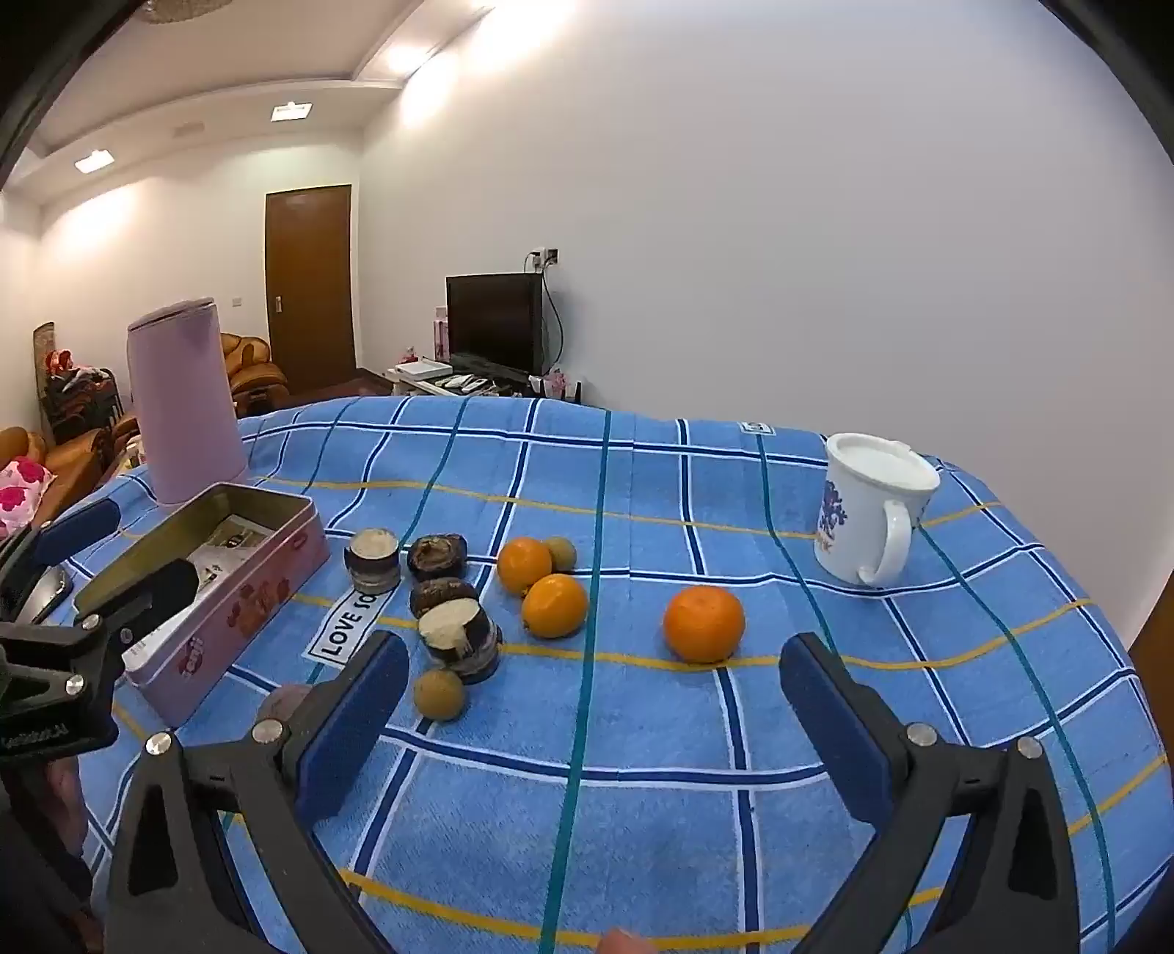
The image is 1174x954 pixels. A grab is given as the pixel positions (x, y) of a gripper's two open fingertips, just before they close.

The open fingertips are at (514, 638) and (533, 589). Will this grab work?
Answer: No

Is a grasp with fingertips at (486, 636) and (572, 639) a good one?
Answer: No

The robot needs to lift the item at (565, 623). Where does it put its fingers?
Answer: [[499, 614], [613, 623]]

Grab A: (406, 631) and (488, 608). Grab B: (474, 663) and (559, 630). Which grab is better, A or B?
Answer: A

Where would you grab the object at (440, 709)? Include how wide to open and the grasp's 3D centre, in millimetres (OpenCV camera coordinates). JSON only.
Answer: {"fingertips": [[407, 660], [519, 645]], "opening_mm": 63, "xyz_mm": [-70, 80, 229]}

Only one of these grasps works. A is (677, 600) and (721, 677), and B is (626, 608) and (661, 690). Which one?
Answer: A

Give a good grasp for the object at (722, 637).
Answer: [[632, 622], [768, 644]]

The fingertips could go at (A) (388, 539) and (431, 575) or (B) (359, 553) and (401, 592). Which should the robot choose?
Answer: B

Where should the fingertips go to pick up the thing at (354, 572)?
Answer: [[343, 569], [409, 578]]

